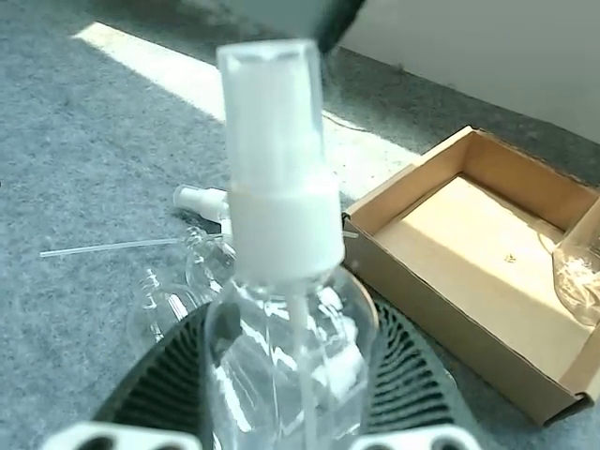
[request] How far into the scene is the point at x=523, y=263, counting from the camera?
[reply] 0.289 m
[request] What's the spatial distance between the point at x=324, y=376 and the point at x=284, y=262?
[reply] 0.032 m
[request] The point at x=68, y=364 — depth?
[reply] 0.222 m
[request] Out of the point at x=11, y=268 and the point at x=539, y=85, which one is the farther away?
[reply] The point at x=539, y=85
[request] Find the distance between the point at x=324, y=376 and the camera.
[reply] 0.104 m
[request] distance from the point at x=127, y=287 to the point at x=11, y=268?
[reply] 0.074 m
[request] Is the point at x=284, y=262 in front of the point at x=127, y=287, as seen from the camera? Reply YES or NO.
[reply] YES
